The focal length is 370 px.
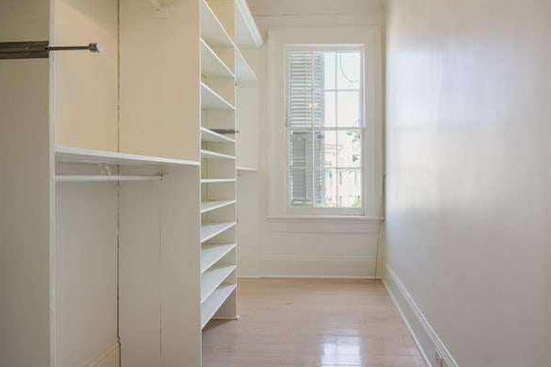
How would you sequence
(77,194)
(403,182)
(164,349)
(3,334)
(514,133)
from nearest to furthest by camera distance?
(3,334) < (514,133) < (77,194) < (164,349) < (403,182)

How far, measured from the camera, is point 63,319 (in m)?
1.64

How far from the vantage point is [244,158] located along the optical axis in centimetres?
401

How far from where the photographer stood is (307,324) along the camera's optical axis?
2.74 metres

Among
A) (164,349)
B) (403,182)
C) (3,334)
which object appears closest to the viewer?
(3,334)

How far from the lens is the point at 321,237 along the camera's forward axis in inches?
157

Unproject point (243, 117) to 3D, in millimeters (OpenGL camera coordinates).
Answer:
(-343, 711, -4029)

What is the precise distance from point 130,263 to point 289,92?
2.64 meters

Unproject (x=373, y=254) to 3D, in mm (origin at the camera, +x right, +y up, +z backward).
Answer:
(1038, -746, -3938)

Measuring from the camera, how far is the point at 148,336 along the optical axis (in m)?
2.03

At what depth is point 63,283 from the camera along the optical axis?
1.62 metres

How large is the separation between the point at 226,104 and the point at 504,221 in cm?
194

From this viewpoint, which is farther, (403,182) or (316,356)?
(403,182)

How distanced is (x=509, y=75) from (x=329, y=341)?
1915mm

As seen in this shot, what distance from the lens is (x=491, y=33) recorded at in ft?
4.37

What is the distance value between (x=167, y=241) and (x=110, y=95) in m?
0.83

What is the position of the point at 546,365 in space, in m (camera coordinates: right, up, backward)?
(0.74, -0.49, -1.01)

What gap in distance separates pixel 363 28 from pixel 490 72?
112 inches

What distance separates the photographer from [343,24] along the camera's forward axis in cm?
393

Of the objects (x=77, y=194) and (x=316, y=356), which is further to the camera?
(x=316, y=356)

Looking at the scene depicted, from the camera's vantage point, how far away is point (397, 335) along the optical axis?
252cm

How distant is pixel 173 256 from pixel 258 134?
87.5 inches

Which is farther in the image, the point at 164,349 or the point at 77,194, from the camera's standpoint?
the point at 164,349
